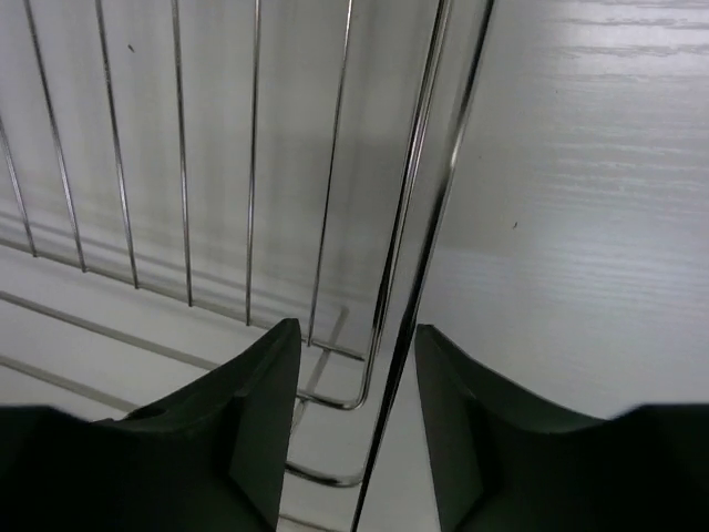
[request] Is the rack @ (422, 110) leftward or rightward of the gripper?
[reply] right
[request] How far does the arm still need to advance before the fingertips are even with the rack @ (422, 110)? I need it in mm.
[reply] 65 mm
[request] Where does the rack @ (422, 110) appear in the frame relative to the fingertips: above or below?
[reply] above
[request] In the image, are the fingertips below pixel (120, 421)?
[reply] no
